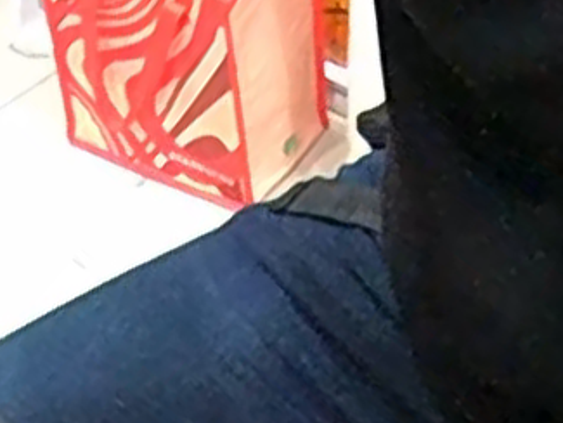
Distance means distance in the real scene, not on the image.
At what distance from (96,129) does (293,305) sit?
0.94 meters

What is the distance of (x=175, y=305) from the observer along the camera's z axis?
1.714 ft

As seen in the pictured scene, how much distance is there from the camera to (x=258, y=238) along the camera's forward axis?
532mm

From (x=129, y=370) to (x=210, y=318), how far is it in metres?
0.04

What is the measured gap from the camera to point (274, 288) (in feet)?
1.67

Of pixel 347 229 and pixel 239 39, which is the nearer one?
pixel 347 229

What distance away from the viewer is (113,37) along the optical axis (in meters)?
1.31

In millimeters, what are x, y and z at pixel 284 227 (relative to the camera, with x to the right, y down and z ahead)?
(1, 8, 528)

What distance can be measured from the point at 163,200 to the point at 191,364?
0.96 m

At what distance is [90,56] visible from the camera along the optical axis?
1341mm

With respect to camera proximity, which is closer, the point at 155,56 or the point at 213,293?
the point at 213,293

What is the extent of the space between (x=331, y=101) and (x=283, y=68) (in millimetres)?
125

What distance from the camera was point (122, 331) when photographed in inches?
20.59

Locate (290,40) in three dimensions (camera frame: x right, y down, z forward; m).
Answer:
(0.010, -0.196, 1.311)

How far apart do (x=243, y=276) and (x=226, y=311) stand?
0.02m

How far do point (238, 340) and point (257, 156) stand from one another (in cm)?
82.1

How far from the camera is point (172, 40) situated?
4.090ft

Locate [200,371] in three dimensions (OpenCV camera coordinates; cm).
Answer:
(-3.6, 7.0, 50.1)

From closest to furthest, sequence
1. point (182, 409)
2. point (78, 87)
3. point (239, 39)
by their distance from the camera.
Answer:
1. point (182, 409)
2. point (239, 39)
3. point (78, 87)

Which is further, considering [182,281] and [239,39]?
[239,39]

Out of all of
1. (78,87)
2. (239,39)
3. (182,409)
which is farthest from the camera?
(78,87)

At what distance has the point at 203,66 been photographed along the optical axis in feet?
4.08

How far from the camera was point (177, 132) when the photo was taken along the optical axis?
4.439 feet
